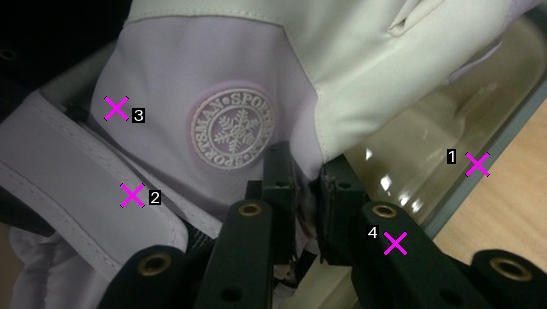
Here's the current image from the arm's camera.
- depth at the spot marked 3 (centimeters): 8.6
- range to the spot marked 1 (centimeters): 12.1
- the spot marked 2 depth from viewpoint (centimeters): 8.3
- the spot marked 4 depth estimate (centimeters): 6.1
